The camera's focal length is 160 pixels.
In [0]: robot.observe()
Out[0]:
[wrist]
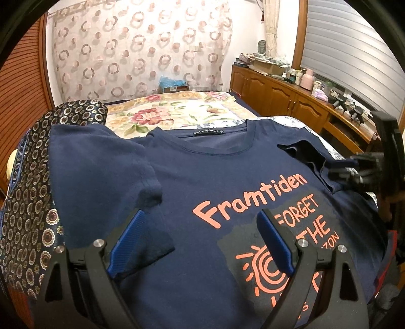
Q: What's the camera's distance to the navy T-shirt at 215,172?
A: 227 millimetres.
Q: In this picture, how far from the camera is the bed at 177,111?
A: 1003 millimetres.
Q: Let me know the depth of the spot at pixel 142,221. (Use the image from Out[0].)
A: 113 millimetres.
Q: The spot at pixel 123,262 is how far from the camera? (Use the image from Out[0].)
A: 70 millimetres.
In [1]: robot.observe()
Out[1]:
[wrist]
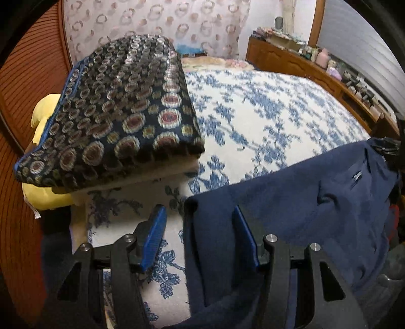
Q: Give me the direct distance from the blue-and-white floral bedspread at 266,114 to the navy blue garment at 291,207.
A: 157 millimetres.
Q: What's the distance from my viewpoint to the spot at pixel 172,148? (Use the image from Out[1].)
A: 101 millimetres.
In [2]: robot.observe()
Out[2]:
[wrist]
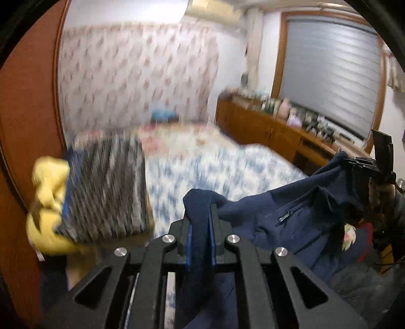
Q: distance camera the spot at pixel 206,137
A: 1419 millimetres.
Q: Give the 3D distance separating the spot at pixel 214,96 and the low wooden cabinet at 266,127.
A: 1072 millimetres.
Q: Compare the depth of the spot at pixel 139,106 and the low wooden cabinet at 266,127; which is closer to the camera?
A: The low wooden cabinet at 266,127.
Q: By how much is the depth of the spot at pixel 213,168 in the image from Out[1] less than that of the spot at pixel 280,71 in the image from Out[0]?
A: 1154 millimetres.
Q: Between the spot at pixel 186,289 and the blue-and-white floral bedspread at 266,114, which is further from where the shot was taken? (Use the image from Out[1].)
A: The blue-and-white floral bedspread at 266,114.
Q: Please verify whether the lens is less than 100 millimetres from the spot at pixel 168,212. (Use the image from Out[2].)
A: No.
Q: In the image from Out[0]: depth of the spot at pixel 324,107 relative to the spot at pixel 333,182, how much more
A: 665 millimetres.
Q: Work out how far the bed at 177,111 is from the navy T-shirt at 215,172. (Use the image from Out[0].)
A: 886 millimetres.
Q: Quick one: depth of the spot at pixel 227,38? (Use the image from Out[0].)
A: 1489 millimetres.
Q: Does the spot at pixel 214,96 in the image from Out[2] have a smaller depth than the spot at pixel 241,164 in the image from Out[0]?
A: No.
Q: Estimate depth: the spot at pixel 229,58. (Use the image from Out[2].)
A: 1969 millimetres.
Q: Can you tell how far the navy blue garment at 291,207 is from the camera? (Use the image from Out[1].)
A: 129 millimetres.
